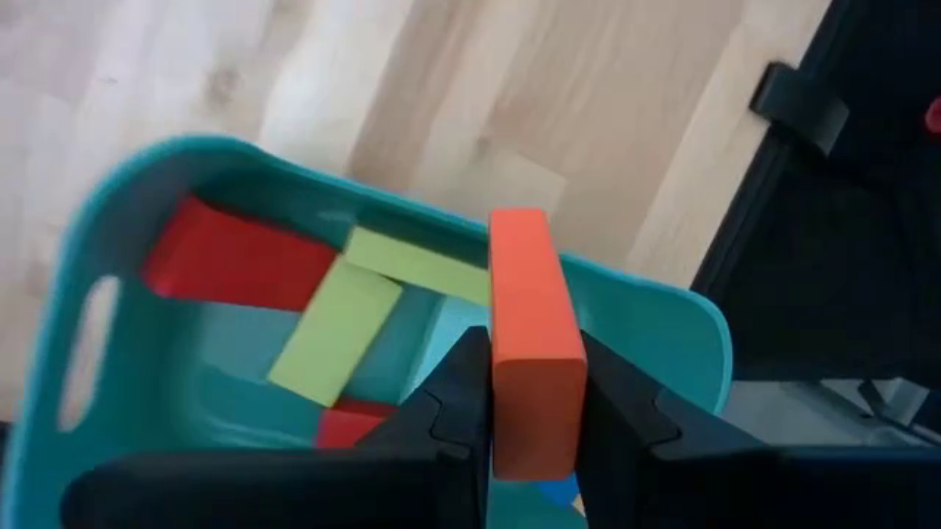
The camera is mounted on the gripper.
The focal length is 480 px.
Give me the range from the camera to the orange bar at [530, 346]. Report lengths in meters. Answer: 0.076 meters
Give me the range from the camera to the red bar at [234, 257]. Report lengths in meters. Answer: 0.159 meters
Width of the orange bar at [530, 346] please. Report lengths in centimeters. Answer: 1.5 centimeters
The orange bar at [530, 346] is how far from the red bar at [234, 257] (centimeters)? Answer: 12.3 centimeters
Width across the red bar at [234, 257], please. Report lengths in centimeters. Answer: 3.0 centimeters
